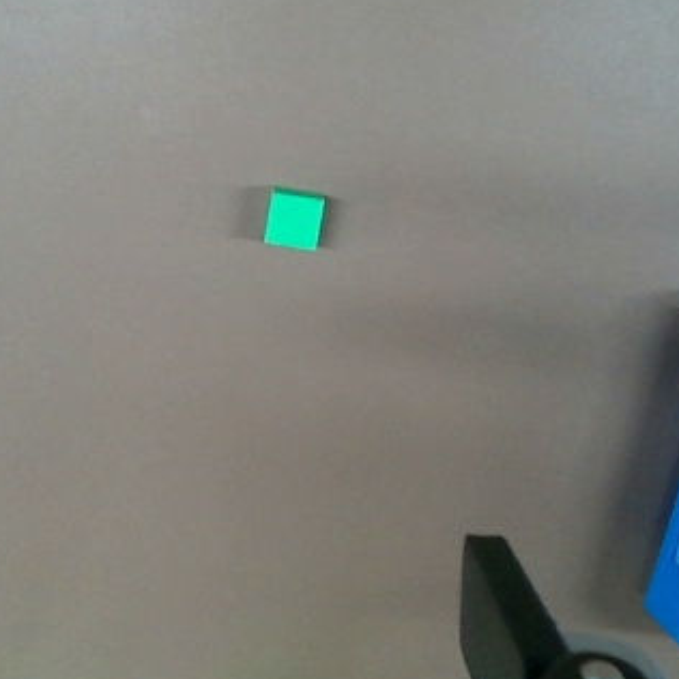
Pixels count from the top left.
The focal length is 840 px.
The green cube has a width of 1.3 inches.
